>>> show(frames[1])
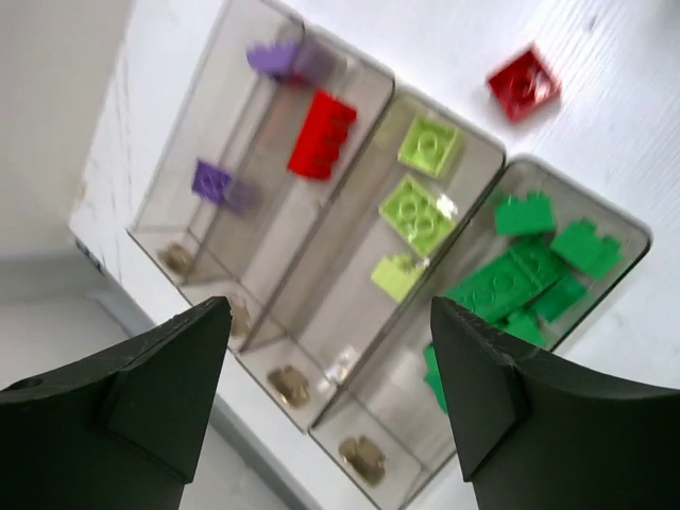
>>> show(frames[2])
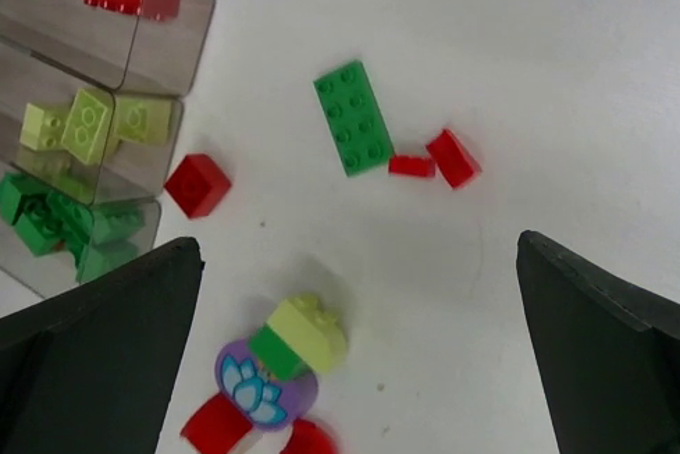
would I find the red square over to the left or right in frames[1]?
right
